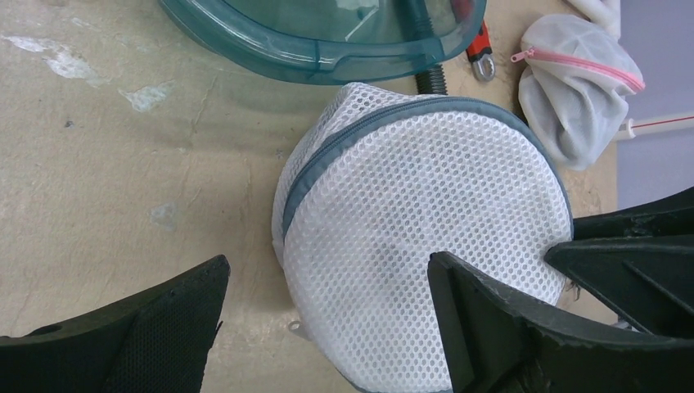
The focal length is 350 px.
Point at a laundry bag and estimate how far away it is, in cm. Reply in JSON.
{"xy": [582, 74], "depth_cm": 36.2}
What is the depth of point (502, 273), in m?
0.192
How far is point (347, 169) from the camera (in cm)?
16.1
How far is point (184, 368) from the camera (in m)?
0.109
